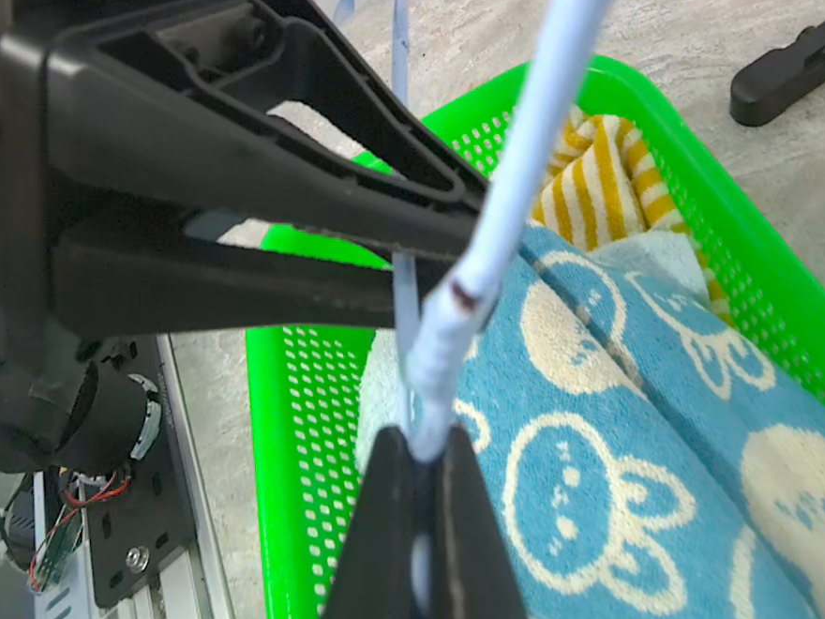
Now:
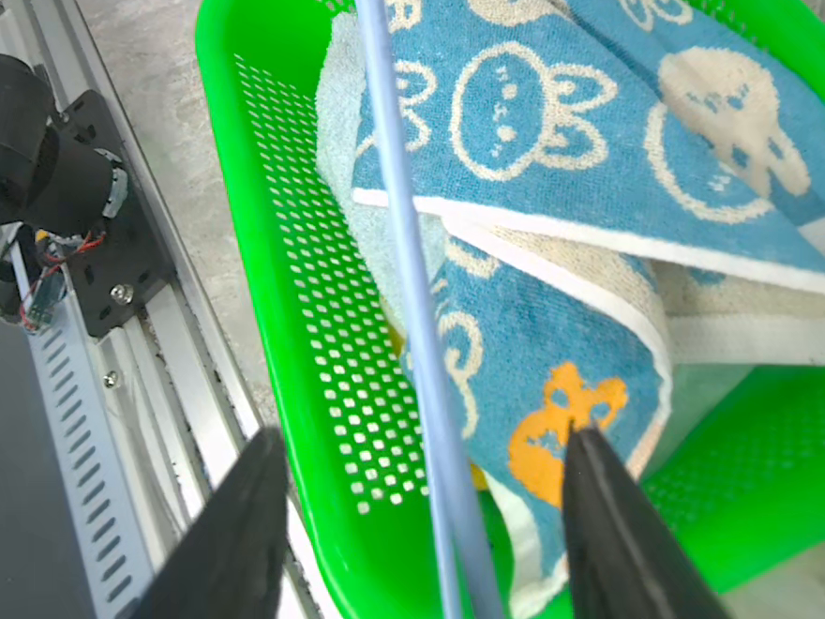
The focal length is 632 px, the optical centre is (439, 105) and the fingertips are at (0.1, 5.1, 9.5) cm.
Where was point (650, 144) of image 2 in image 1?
[737, 597]
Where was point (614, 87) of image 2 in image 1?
[692, 504]
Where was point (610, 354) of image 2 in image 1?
out of view
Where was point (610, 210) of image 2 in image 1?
out of view
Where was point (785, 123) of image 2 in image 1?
out of view
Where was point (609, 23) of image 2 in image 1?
[684, 396]
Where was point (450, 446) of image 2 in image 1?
out of view
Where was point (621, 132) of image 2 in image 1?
[701, 572]
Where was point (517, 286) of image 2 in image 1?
out of view
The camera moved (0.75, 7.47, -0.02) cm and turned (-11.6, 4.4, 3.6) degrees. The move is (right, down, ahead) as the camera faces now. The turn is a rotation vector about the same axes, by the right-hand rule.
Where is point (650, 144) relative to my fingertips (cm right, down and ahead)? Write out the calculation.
Same point in image 1: (737, 597)
Lens distortion: small, but non-square pixels can throw off triangulation
Estimated depth ≈ 20.9 cm
Right of the camera = (x − centre x) × depth ÷ focal length = (650 − 439) × 20.9 ÷ 632 = 7.0 cm
Down from the camera = (y − centre y) × depth ÷ focal length = (144 − 105) × 20.9 ÷ 632 = 1.3 cm
Offset = (right, down, depth) − fingertips = (7.0, 1.3, 20.9) − (0.1, 5.1, 9.5) = (6.9, -3.8, 11.4) cm
Would closing now pinch that exact spot? no
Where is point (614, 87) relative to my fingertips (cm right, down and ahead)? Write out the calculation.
Same point in image 1: (692, 504)
Lens distortion: small, but non-square pixels can throw off triangulation
Estimated depth ≈ 22.2 cm
Right of the camera = (x − centre x) × depth ÷ focal length = (614 − 439) × 22.2 ÷ 632 = 6.1 cm
Down from the camera = (y − centre y) × depth ÷ focal length = (87 − 105) × 22.2 ÷ 632 = -0.6 cm
Offset = (right, down, depth) − fingertips = (6.1, -0.6, 22.2) − (0.1, 5.1, 9.5) = (6.0, -5.7, 12.7) cm
Would closing now pinch that exact spot? no
